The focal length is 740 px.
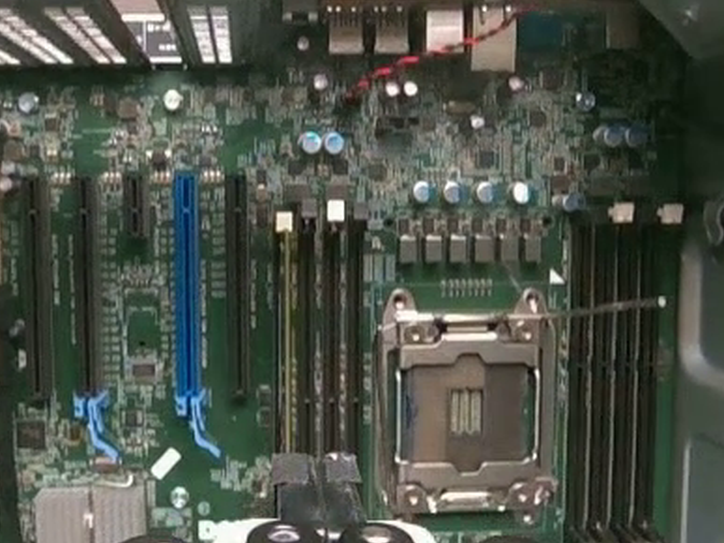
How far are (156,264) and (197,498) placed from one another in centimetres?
10.2

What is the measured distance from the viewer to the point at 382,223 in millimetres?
312

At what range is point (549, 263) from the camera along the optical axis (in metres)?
0.325

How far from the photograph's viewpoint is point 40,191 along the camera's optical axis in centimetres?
28.1

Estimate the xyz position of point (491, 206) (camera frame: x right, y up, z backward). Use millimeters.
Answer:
(53, 27, -319)

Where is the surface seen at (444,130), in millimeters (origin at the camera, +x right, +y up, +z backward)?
(34, 59, -313)

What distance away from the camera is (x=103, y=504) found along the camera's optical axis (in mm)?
298

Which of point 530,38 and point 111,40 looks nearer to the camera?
point 111,40

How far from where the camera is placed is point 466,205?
1.040ft

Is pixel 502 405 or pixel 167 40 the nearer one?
pixel 167 40

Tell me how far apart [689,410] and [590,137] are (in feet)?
0.405

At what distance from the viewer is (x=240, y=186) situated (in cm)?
29.3

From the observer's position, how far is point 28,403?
0.974ft

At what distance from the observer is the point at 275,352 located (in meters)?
0.310

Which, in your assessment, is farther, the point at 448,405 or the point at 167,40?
the point at 448,405

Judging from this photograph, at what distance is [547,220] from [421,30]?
9.7cm

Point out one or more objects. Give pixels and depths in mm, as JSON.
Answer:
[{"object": "empty processor socket", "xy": [468, 414], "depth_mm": 324}, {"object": "bank", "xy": [616, 367], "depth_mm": 331}]

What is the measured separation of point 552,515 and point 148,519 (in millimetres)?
176
